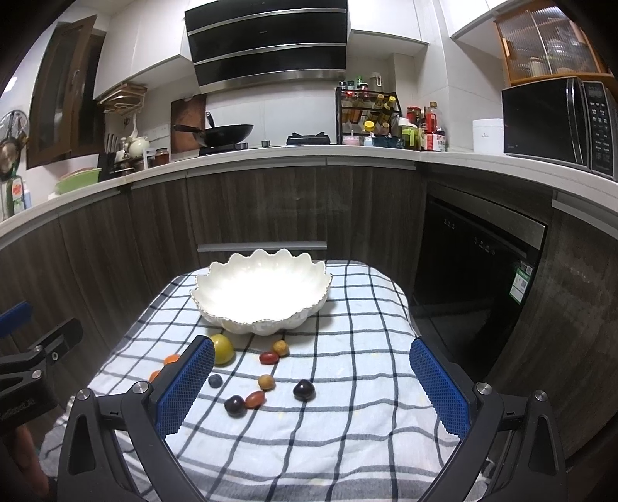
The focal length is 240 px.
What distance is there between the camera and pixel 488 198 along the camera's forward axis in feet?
1.48

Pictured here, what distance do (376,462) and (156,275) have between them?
1264 mm

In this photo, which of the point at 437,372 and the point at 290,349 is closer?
the point at 437,372

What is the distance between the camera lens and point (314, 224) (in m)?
0.94

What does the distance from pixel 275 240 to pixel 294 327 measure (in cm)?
62.7

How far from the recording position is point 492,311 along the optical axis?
1.517 feet

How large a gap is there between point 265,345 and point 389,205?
74.5 centimetres

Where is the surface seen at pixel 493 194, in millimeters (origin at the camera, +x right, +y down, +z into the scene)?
(435, -173, 427)

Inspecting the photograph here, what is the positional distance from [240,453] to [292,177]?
0.86 metres

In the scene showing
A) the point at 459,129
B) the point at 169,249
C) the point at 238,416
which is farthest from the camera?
the point at 169,249

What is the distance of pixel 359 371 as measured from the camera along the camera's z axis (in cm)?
32.4

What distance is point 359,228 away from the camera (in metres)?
0.94

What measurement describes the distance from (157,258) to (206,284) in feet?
2.56

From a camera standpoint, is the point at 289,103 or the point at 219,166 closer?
the point at 219,166

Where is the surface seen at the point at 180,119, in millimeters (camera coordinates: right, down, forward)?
(-866, -974, 1173)

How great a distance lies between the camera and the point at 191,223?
94.7 centimetres

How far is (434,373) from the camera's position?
80mm

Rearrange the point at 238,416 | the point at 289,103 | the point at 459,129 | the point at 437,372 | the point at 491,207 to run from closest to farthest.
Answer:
the point at 437,372 < the point at 238,416 < the point at 491,207 < the point at 459,129 < the point at 289,103

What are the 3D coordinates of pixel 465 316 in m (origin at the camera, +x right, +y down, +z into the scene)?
(0.462, 0.148, 0.597)

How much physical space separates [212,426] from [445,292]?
0.78 meters

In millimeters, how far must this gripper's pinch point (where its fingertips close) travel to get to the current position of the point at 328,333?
296

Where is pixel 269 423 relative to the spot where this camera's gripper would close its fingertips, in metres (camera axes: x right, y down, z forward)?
(-0.055, 0.160, 0.119)

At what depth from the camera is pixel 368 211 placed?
910 mm

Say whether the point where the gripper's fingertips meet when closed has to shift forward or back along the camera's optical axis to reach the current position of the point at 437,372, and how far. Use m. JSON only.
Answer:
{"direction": "back", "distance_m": 0.051}

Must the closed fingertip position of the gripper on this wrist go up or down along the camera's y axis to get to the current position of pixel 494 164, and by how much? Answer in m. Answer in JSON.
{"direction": "up", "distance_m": 0.264}

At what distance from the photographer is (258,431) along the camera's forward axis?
0.774ft

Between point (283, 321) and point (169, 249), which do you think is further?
point (169, 249)
